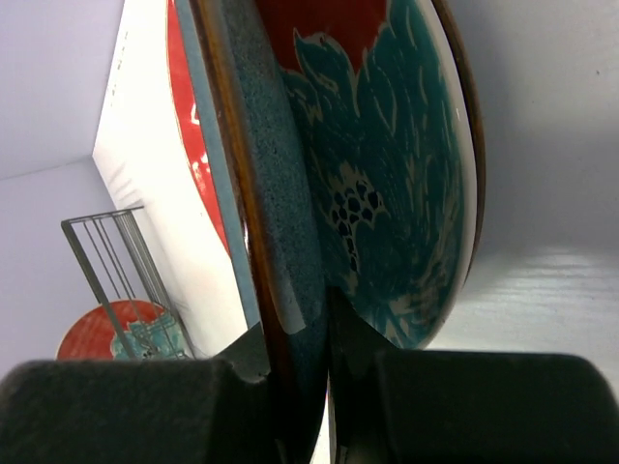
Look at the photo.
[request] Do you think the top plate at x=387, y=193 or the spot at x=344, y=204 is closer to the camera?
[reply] The top plate at x=387, y=193
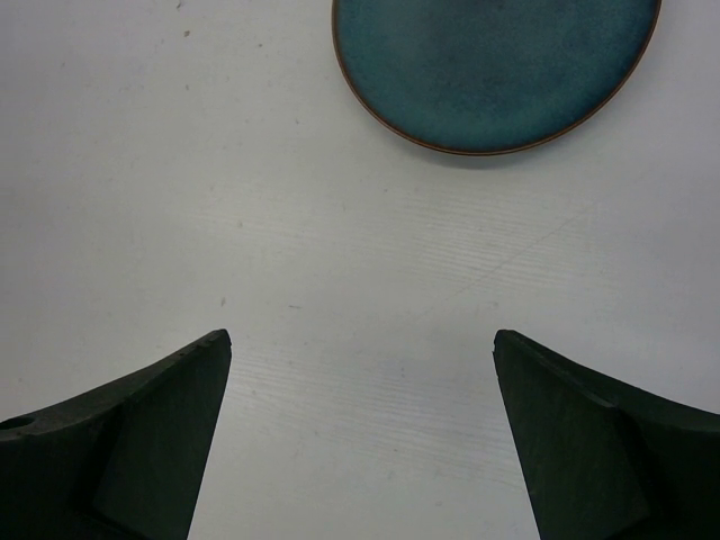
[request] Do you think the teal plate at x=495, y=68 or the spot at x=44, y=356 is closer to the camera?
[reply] The teal plate at x=495, y=68
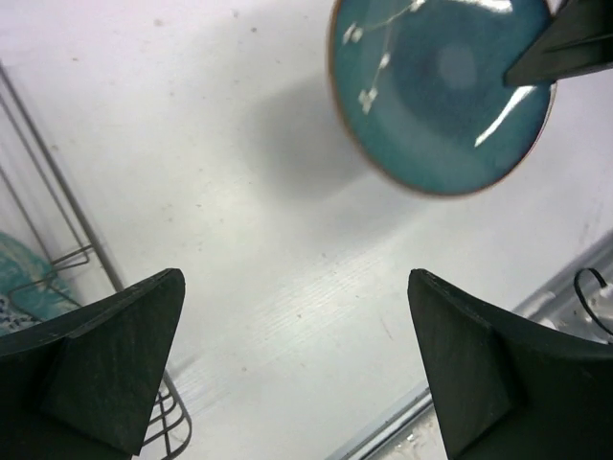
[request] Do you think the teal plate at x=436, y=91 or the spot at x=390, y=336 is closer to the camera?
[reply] The teal plate at x=436, y=91
